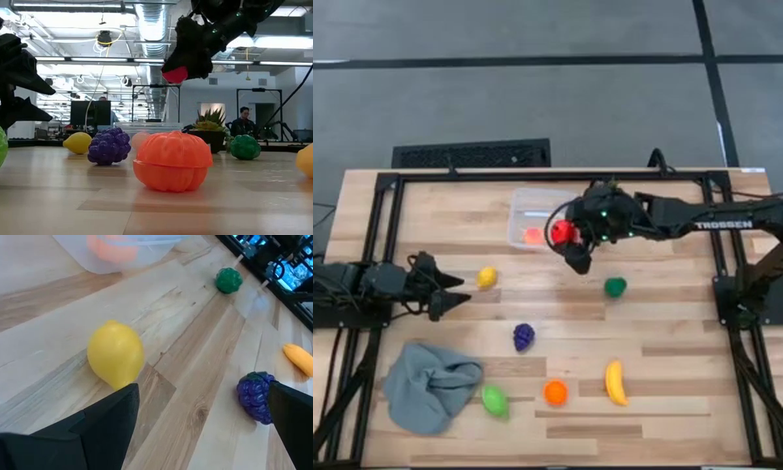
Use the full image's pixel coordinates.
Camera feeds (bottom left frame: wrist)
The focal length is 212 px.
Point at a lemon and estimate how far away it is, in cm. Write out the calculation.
Location: (115, 354)
Opposite edges: (93, 334), (139, 373)
Apparent size = √((139 - 93)² + (373 - 334)²) = 60 px
Actual size ≈ 4.6 cm
Distance from the camera = focal length · actual size / apparent size = 212 · 4.6 / 60 = 16.3 cm
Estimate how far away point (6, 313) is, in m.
0.158
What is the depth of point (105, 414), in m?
0.072
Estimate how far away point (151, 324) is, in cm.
24.9
